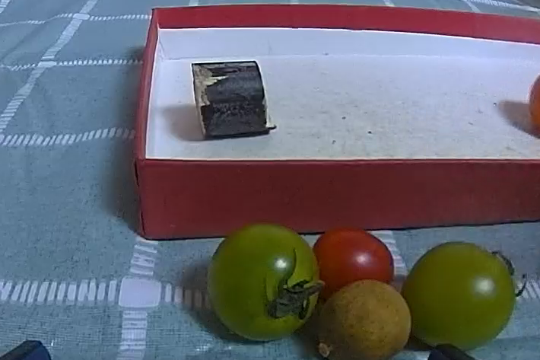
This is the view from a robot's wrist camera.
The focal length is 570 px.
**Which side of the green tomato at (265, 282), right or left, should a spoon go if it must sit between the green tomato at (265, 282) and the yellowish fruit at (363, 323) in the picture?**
right

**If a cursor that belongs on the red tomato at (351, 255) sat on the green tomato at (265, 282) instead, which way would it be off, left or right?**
left

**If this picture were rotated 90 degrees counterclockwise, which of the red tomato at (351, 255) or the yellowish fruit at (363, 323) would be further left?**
the red tomato

